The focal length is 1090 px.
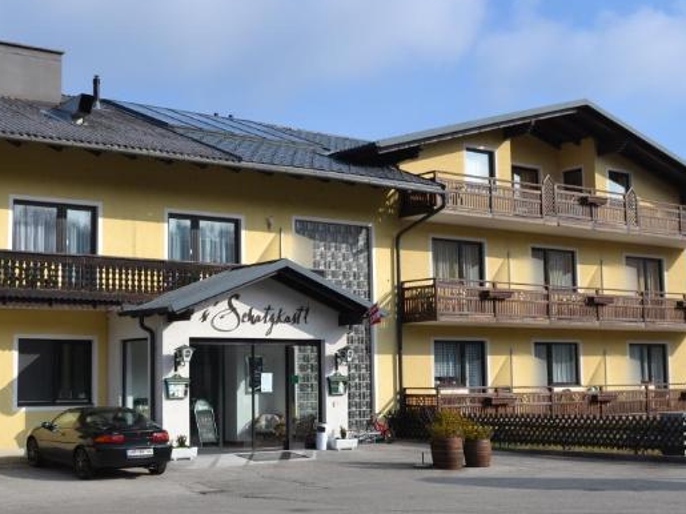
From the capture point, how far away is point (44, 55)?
90.6ft

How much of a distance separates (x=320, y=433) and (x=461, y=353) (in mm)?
8200

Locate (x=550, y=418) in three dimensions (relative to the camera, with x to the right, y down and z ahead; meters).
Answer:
(4.99, 3.90, 26.75)

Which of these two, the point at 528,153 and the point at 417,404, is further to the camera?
the point at 528,153

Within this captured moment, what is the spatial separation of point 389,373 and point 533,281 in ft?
21.7

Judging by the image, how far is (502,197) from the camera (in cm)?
3128

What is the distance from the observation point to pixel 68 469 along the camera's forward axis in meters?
20.6

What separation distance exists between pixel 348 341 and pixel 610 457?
7042 millimetres

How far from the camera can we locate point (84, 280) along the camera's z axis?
22893 millimetres

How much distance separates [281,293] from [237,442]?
4756 millimetres

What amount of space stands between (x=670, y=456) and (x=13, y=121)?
51.7ft

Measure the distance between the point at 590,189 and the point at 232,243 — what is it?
42.8 ft

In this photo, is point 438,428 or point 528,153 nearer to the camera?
point 438,428

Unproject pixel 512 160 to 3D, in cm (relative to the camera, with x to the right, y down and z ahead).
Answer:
(518, -297, 3412)

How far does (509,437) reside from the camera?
88.7 feet

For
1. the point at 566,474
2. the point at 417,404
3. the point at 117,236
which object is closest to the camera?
the point at 566,474

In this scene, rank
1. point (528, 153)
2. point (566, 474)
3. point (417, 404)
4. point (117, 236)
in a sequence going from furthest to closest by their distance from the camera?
1. point (528, 153)
2. point (417, 404)
3. point (117, 236)
4. point (566, 474)

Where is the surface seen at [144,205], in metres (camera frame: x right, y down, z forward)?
(-4.60, -1.19, 25.07)

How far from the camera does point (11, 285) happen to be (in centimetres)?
2184

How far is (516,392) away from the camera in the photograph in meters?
32.3

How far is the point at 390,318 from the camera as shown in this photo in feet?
97.0

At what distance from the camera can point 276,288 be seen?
77.7 feet

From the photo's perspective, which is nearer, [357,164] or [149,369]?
[149,369]
